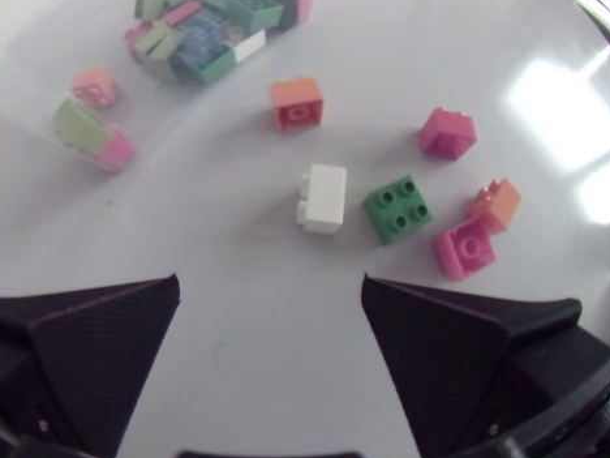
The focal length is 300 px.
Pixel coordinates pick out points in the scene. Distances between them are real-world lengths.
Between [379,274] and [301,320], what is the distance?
5.5 centimetres

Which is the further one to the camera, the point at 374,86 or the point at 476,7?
the point at 476,7

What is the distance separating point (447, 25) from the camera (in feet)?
0.762

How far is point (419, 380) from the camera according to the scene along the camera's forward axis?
0.223ft

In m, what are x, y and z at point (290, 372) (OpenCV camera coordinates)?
(-0.007, 0.088, 0.165)

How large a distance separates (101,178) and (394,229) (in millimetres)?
212

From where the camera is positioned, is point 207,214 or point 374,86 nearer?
point 207,214

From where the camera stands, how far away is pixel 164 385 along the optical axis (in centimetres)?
15.9

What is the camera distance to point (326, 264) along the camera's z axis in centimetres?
17.9

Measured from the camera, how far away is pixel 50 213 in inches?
7.02

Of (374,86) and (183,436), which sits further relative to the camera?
(374,86)

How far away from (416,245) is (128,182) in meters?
0.206

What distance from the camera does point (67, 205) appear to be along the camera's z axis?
0.180 meters

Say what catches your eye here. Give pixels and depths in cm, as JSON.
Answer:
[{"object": "green brick", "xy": [398, 210], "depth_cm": 16.8}, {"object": "white brick", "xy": [322, 198], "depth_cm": 15.6}]

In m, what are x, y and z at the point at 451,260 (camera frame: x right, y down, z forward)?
(0.089, 0.020, 0.163)

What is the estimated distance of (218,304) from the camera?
172 millimetres

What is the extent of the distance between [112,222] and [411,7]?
35.0 cm

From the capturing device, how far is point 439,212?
189 mm
